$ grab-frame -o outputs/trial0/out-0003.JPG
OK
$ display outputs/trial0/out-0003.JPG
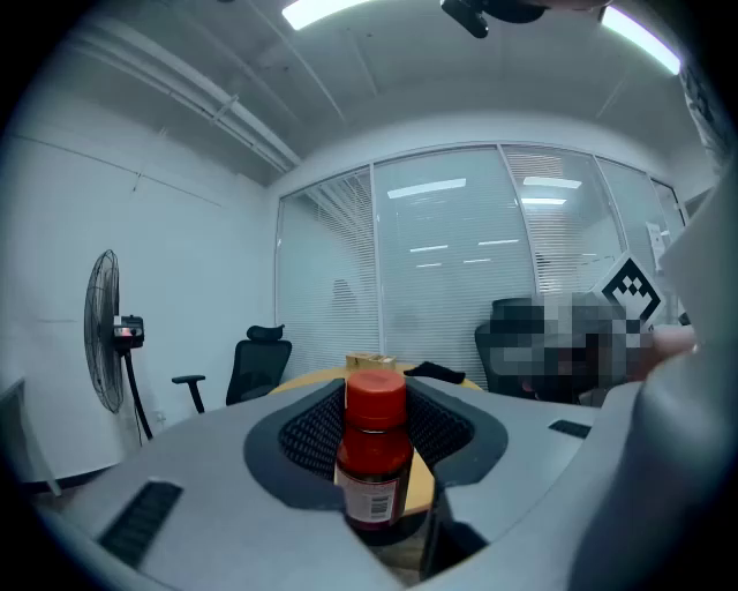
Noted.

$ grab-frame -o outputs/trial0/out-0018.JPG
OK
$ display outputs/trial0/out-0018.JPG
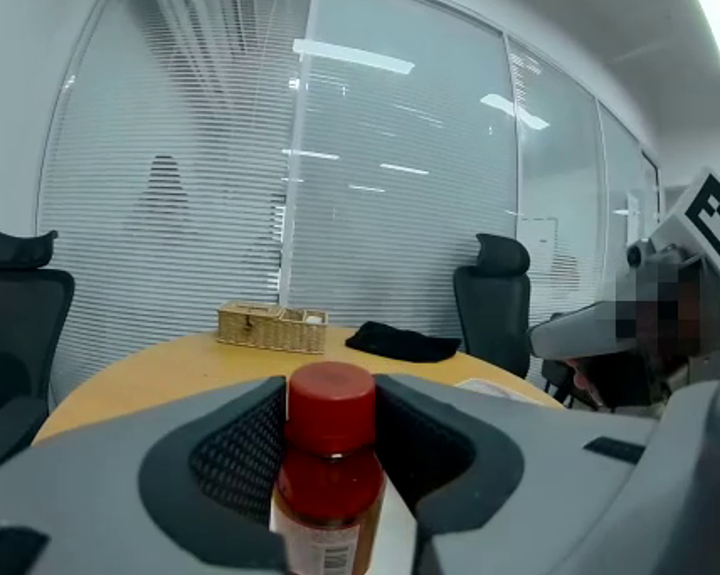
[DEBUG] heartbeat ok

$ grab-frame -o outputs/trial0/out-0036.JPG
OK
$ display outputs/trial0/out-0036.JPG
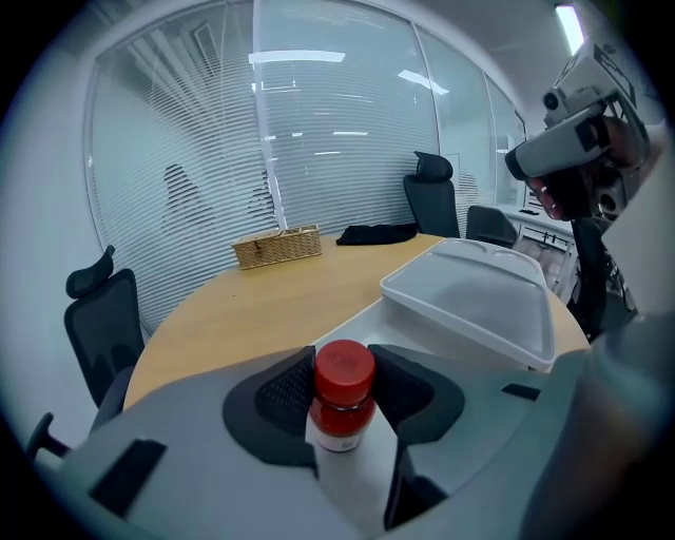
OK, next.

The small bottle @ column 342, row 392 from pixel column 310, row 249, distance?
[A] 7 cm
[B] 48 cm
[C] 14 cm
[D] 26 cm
[B]
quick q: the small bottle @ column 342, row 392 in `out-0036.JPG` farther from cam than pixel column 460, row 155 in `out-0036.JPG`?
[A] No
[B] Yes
[A]
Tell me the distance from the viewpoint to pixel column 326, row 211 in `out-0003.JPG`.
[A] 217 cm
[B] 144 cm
[B]
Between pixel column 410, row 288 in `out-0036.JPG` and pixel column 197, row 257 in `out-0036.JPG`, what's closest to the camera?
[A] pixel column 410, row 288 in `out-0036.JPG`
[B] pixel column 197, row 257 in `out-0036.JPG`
[A]
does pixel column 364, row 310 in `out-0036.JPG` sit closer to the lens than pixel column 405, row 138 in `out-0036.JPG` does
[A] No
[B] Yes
[B]
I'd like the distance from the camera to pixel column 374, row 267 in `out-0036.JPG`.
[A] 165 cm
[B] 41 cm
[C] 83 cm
[B]
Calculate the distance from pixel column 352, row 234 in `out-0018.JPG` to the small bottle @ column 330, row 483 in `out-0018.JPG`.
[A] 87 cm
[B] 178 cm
[A]
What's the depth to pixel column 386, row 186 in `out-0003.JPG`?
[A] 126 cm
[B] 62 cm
[A]
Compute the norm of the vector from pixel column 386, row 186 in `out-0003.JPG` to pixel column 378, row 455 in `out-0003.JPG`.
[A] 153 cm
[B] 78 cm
[A]
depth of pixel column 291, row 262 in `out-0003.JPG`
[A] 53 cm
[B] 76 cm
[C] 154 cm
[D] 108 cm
[C]
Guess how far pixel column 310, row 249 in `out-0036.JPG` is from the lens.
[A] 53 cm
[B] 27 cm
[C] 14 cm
[A]
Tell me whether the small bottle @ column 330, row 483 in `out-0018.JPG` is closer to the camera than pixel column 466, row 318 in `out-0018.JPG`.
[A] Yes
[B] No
[A]
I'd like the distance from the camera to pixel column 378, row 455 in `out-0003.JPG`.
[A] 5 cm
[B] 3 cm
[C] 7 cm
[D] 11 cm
[C]
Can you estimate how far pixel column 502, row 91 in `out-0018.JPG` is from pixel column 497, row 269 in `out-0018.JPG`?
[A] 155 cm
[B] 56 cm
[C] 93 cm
[C]
